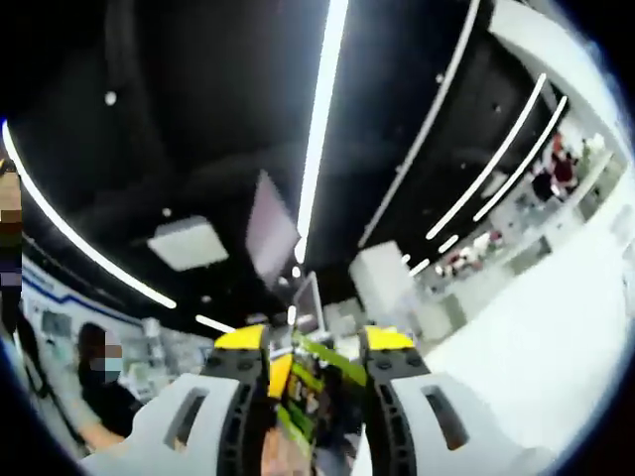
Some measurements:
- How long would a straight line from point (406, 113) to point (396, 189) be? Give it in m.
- Straight line: 1.367 m.
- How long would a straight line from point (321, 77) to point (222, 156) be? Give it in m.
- Straight line: 1.264 m.
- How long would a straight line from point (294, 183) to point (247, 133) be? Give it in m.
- Straight line: 0.935 m.
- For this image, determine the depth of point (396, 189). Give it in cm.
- Estimated at 319.4 cm.
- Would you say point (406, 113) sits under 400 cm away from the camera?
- Yes.
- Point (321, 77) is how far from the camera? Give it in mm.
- Maybe 1381 mm.
